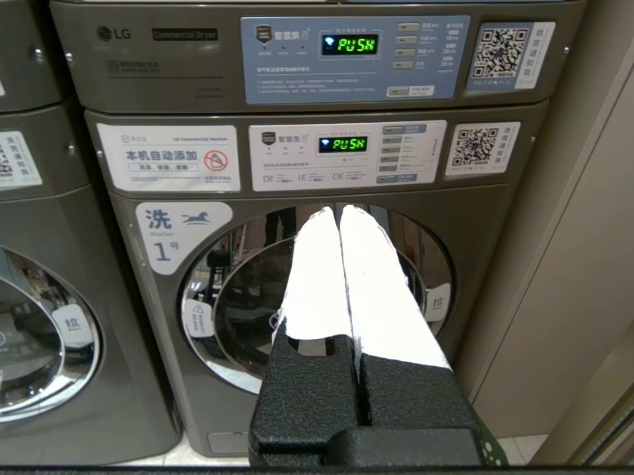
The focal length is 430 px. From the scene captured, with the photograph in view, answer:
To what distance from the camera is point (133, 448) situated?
110.6 cm

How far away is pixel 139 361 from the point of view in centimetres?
91.9

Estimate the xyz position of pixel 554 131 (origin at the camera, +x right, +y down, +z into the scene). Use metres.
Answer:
(0.377, -0.169, 0.691)

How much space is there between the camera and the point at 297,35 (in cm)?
50.9

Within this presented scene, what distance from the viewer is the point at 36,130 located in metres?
0.574

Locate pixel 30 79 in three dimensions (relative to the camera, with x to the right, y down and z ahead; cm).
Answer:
(-37.2, -20.6, 54.0)

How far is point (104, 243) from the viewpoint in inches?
28.74

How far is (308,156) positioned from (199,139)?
152mm

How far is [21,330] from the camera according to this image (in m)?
0.790

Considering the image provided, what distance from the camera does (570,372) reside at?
1054 mm

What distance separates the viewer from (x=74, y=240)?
0.694 m

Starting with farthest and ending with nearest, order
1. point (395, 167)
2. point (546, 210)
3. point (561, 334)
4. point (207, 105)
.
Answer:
point (561, 334)
point (546, 210)
point (395, 167)
point (207, 105)

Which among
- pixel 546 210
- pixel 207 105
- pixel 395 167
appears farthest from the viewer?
pixel 546 210

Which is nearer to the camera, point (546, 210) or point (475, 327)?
point (546, 210)

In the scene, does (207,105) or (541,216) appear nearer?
(207,105)

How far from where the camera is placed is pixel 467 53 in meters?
0.556

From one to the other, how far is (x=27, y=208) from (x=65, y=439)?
2.235ft

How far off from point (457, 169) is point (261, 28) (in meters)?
0.358

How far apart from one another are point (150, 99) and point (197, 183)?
5.25 inches

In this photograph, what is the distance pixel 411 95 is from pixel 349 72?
0.094 m

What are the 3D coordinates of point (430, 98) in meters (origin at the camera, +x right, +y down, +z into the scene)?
(0.153, -0.188, 0.585)

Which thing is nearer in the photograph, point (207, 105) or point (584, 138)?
point (207, 105)

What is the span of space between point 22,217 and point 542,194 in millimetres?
850
